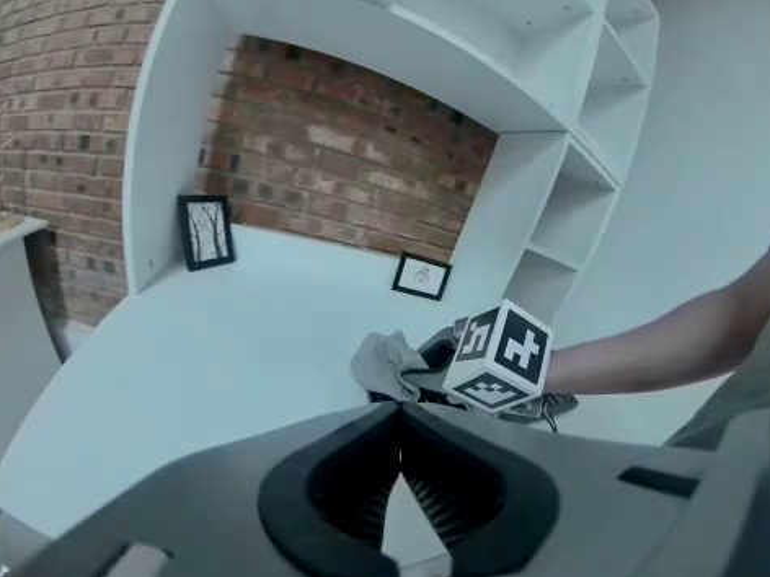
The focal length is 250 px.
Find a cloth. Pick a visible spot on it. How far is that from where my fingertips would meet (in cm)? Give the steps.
Where the fingertips would meet: pixel (411, 395), depth ~ 11.0 cm
Cloth: pixel (380, 364), depth ~ 33.3 cm
Forward = object depth - fingertip depth = 33.3 - 11.0 = 22.3 cm
Right of the fingertips ~ -2.6 cm
Down from the fingertips ~ 6.1 cm
Distance = sqrt(forward**2 + right**2 + down**2) = sqrt(22.3**2 + (-2.6)**2 + 6.1**2) = 23.3 cm
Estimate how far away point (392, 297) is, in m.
0.642
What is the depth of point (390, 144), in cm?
60.7
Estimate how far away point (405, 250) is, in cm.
76.1
